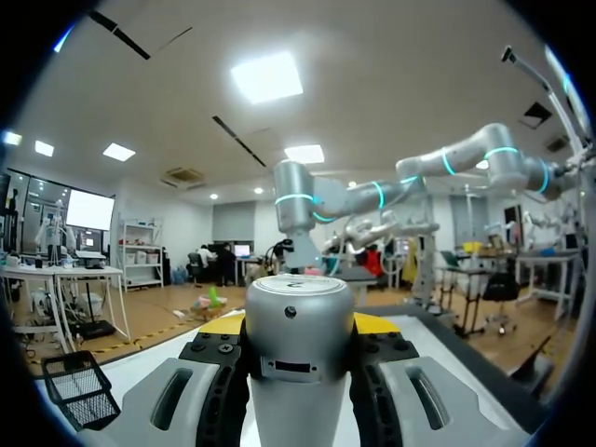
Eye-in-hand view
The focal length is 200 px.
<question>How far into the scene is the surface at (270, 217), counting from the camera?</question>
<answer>Approximately 5.03 m.</answer>
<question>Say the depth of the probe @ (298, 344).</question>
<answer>Approximately 0.07 m.</answer>
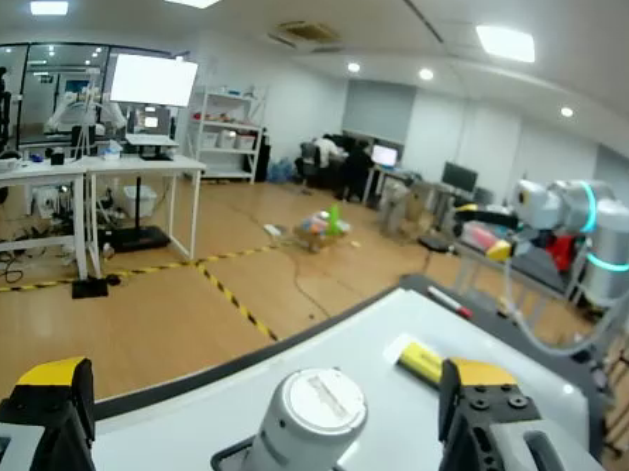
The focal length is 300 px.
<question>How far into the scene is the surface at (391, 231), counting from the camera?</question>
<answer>Approximately 3.93 m.</answer>
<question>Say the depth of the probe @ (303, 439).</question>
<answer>Approximately 0.11 m.</answer>
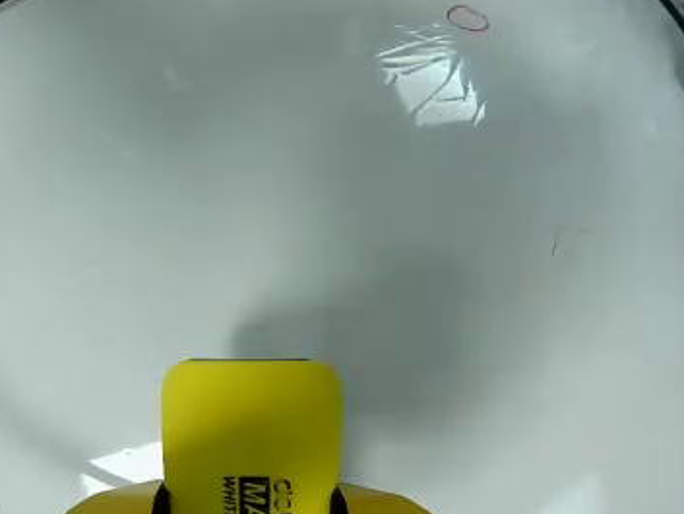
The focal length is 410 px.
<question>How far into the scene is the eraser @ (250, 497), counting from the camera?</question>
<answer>Approximately 0.09 m.</answer>
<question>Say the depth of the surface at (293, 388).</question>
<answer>Approximately 0.10 m.</answer>
